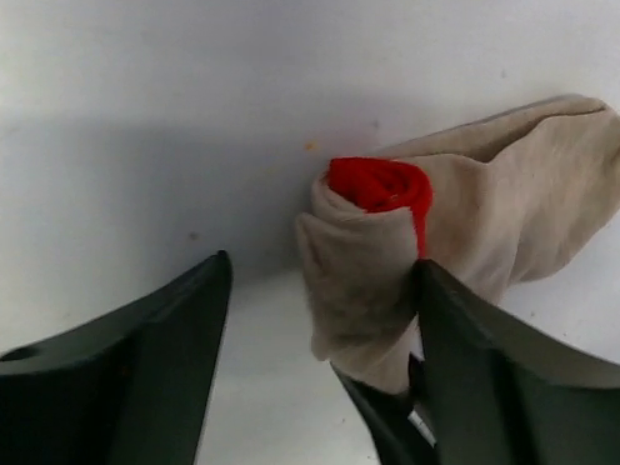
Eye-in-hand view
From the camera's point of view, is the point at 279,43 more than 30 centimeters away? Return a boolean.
False
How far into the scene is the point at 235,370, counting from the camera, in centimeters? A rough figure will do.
18 centimeters, roughly.
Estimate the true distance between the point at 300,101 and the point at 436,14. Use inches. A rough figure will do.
Just about 2 inches.
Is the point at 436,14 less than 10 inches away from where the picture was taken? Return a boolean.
True
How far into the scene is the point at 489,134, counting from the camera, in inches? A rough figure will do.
I'd estimate 6 inches.
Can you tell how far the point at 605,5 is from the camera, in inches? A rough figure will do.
It's 6 inches away.
